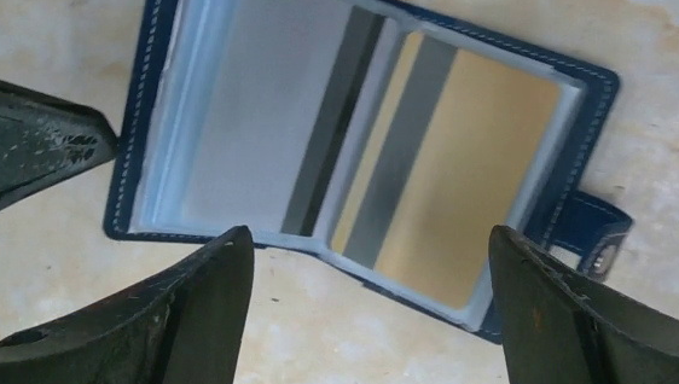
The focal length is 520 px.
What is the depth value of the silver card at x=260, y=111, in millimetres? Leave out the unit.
191
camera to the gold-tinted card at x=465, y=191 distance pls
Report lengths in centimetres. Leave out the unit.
18.0
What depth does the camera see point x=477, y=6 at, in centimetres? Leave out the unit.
17.4
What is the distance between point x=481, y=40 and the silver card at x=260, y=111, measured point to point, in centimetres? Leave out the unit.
8.2
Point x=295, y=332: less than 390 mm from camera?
Yes.
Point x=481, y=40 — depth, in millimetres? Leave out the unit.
172
